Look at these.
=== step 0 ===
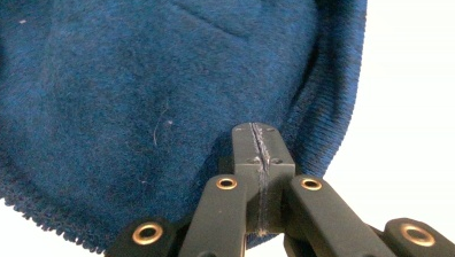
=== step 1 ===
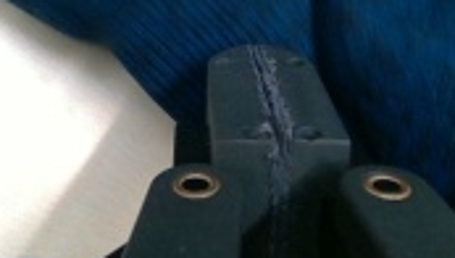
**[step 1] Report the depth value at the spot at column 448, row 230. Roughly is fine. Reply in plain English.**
The spot at column 448, row 230 sits about 7 cm away.

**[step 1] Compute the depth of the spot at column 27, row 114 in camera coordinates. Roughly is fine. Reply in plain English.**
Estimated at 12 cm.

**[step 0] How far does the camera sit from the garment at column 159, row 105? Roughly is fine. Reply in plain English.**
The depth is 12 cm.

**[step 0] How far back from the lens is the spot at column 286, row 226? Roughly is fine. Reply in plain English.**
About 8 cm.

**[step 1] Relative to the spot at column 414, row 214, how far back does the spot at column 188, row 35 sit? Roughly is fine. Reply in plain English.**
The spot at column 188, row 35 is farther by 4 cm.

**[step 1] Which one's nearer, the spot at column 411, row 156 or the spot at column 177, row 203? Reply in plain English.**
That's the spot at column 177, row 203.

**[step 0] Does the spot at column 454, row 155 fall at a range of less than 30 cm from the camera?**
yep

